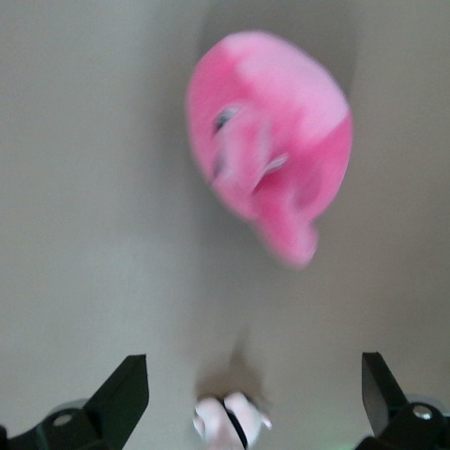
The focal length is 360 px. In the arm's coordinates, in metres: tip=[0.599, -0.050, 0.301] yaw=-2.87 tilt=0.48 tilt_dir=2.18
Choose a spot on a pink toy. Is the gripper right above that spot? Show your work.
Pink toy: at (269, 112)
Where the gripper would land: (221, 140)
Error right in the picture ≈ 0.036 m
Error up in the picture ≈ 0.064 m
Picture right, in the arm's axes = (cos(yaw), sin(yaw)) = (cos(-2.87), sin(-2.87)) = (-0.963, -0.268)
Picture up, in the arm's axes = (-sin(yaw), cos(yaw)) = (0.268, -0.963)
Move = error right · picture right + error up · picture up = 0.036 · (-0.963, -0.268) + 0.064 · (0.268, -0.963) = (-0.018, -0.071) m
New position = tip + move = (0.599, -0.050) + (-0.018, -0.071) = (0.581, -0.121) m
Distance to move = √((-0.018)² + (-0.071)²) = 0.073 m
Lined up (within 0.02 m)? 0.073 ≥ 0.02, so no
